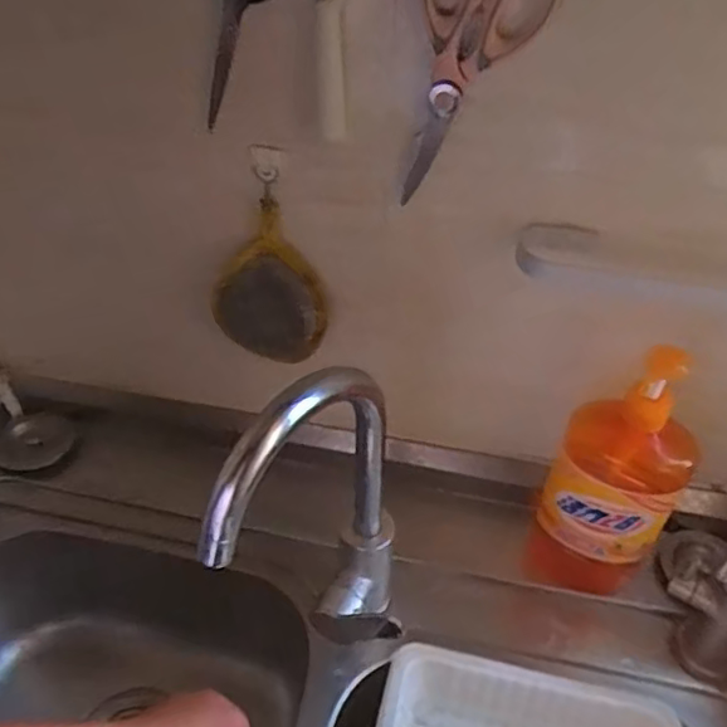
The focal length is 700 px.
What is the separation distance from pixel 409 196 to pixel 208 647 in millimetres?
527

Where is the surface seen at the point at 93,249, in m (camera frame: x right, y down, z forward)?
(-0.292, -0.123, 0.758)

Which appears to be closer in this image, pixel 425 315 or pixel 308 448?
pixel 425 315

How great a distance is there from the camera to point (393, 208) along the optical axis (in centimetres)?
57.3

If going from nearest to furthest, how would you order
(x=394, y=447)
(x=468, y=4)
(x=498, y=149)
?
(x=468, y=4), (x=498, y=149), (x=394, y=447)

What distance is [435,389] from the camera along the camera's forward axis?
67.7 cm

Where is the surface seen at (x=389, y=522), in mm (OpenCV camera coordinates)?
(23, 140, 618)

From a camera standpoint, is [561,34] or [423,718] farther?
[423,718]

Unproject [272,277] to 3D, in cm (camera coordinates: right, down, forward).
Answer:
(-7.7, -7.3, 59.2)

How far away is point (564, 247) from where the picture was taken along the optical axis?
56.0 cm

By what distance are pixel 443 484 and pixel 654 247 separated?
0.321m

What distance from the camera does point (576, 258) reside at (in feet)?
1.853

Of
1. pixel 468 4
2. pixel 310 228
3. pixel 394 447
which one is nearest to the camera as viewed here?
pixel 468 4

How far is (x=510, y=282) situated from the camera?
60.3 centimetres

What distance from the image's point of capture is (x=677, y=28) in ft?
1.540

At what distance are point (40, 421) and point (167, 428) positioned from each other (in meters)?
0.150

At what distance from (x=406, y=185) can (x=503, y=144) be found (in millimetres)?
80

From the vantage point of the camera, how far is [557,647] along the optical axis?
0.648 metres

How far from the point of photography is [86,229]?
2.418 ft

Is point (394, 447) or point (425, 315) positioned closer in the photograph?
point (425, 315)

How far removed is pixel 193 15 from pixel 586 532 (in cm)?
52.5

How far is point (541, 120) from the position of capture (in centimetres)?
51.0

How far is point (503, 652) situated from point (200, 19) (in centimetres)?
58.1
